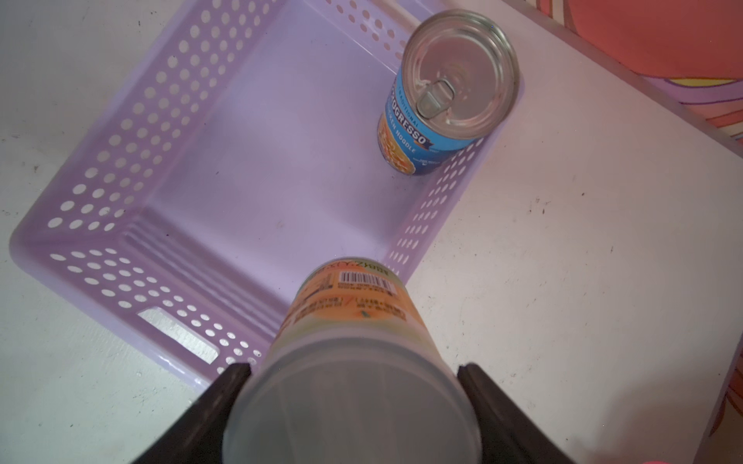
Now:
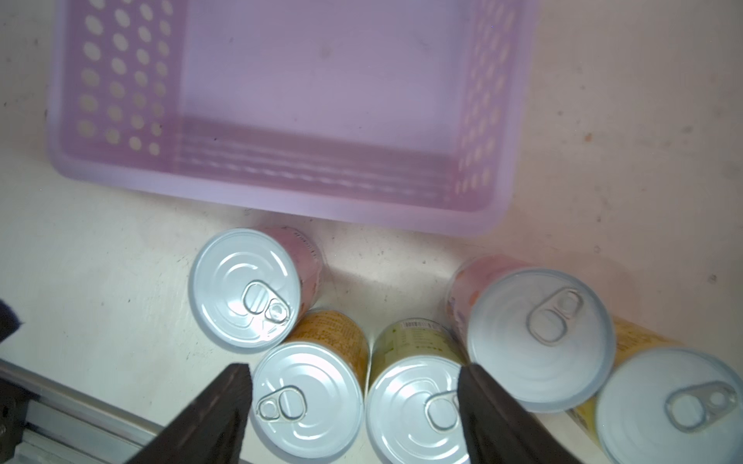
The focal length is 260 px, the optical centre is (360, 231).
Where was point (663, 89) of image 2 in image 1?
[511, 341]
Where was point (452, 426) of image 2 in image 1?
out of view
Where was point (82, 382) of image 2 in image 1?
out of view
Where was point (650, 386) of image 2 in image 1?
out of view
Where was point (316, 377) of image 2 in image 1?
out of view
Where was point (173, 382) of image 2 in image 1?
out of view
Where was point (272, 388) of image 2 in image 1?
out of view
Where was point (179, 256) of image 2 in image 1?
[135, 388]
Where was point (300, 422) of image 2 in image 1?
out of view
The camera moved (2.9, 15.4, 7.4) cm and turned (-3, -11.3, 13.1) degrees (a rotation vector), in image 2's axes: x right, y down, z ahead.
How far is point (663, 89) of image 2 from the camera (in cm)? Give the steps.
In image 1: (511, 341)
Lens distortion: small, but non-square pixels can throw off triangulation
Estimated depth ≈ 19.2 cm
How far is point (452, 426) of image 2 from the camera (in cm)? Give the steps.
In image 1: out of view, so can't triangulate
Estimated depth ≈ 15.5 cm
